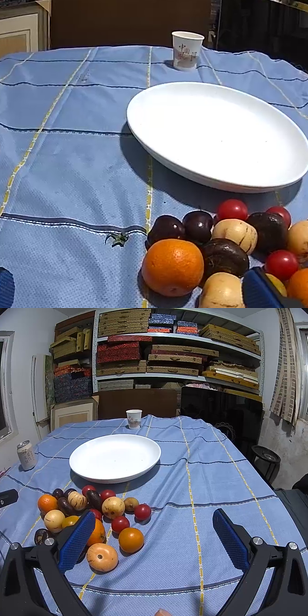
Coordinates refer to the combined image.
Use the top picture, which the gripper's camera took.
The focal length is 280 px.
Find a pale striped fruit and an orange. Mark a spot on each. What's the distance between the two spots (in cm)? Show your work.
Pale striped fruit: pixel (220, 300), depth ≈ 17.2 cm
Orange: pixel (172, 267), depth ≈ 18.7 cm
Offset in the image plane ≈ 3.8 cm
Depth offset = 18.7 - 17.2 = 1.5 cm
Distance = √(offset in the image plane² + depth offset²) = √(3.8² + 1.5²) = 4.1 cm
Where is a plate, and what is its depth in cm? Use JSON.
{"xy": [217, 134], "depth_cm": 37.4}
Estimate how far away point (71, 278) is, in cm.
22.2
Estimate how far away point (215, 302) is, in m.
0.172
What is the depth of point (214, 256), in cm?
20.3
